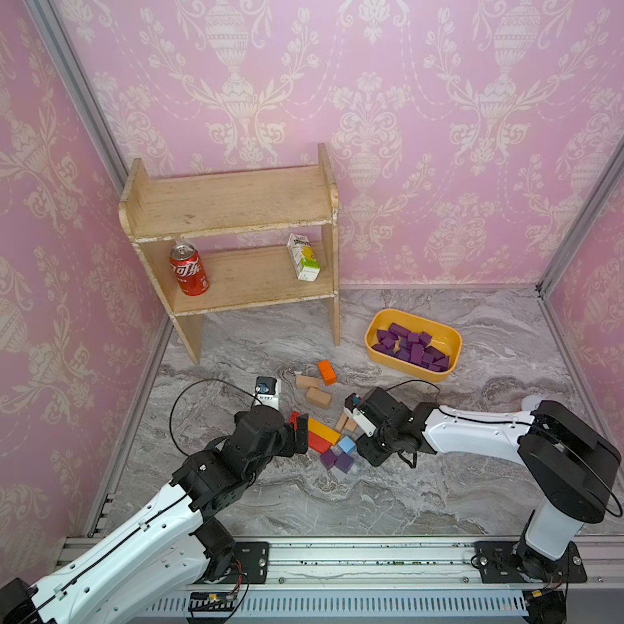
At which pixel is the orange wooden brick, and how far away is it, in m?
(328, 376), 1.001 m
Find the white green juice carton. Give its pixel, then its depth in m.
(306, 267), 0.906 m
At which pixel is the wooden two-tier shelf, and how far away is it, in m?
(221, 242), 1.133 m
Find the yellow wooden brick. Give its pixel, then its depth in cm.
(315, 427), 92.5 cm
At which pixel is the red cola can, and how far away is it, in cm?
(186, 264), 83.9 cm
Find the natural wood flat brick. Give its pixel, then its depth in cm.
(318, 397), 96.0 cm
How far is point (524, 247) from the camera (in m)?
1.15
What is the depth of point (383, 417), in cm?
71.6
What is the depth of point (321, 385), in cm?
101.4
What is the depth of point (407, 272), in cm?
122.4
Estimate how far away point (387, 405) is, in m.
0.72
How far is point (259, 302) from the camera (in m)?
0.91
